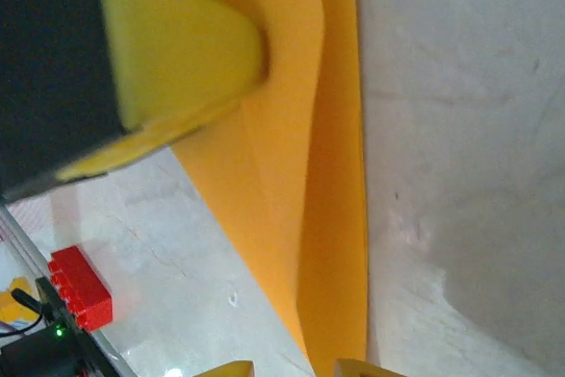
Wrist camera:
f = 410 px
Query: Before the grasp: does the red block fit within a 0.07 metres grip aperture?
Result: yep
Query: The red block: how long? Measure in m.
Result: 0.070
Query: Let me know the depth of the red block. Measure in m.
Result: 0.301
